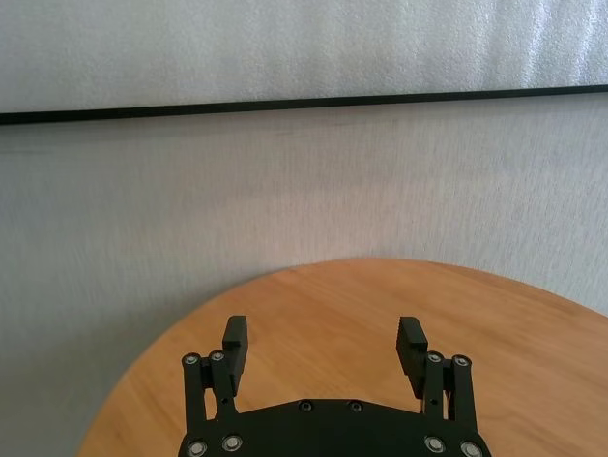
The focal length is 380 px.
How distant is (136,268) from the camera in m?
0.521

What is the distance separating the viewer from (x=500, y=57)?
20.60 inches

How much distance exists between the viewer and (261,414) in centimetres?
10.9

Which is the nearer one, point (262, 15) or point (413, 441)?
point (413, 441)

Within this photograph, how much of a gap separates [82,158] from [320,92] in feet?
0.982

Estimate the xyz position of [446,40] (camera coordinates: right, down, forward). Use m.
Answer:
(0.185, -0.244, 0.493)

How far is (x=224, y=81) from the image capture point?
0.435 meters

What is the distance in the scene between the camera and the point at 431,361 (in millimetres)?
138

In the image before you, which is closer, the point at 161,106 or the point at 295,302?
the point at 161,106

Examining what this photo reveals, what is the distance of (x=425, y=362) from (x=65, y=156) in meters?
0.466

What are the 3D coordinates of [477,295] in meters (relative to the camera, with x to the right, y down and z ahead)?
(0.232, 0.090, 0.506)

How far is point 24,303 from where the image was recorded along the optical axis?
495 mm

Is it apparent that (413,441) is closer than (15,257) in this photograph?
Yes

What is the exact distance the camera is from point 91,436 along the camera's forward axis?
32.4 cm

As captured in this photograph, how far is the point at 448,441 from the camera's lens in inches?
4.09

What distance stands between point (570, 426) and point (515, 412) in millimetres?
42

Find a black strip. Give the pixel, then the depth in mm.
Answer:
(304, 103), 472 mm

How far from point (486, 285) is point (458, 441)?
1.564 ft
